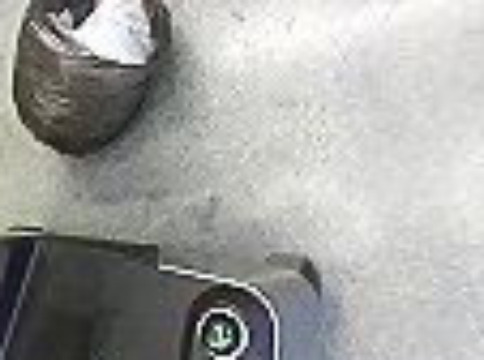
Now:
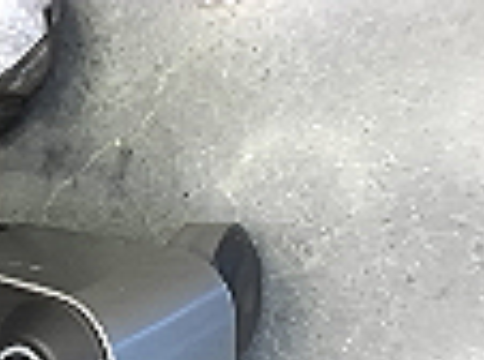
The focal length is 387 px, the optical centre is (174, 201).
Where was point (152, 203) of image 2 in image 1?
[234, 238]
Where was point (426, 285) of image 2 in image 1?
[432, 305]
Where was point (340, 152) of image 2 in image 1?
[377, 214]
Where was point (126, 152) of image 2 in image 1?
[216, 200]
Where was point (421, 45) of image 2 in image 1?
[432, 151]
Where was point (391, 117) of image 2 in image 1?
[413, 194]
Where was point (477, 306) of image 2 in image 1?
[466, 321]
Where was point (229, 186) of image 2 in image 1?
[296, 230]
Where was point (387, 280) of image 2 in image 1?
[406, 302]
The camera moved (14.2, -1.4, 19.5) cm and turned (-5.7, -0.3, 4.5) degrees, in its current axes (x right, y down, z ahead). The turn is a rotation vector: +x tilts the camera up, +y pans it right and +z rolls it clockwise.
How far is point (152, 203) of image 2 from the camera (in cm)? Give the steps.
Match in image 1: (234, 238)
Lens distortion: small
Without the rotation = (234, 238) rotated by (5.7, 0.3, -4.5) degrees = (237, 195)
Parallax in x = 237 - 152 = 85 px
Pixels from centre = 237 - 174 = 63 px
Depth = (focal length * move right - pixels from centre * move ahead) / parallax = (387 * 14.2 - 63 * 19.5) / 85 = (5495.4 - 1228.5) / 85 = 4266.9 / 85 = 50.2 cm
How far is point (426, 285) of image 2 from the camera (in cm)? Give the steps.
Match in image 1: (432, 305)
Lens distortion: small
Without the rotation = (432, 305) rotated by (5.7, 0.3, -4.5) degrees = (436, 245)
Parallax in y = 245 - 285 = -40 px
Pixels from centre = 245 - 201 = 44 px
Depth = (focal length * move down - pixels from centre * move ahead) / parallax = (387 * (-1.4) - 44 * 19.5) / (-40) = (-541.8 - 858) / (-40) = -1399.8 / (-40) = 35.0 cm
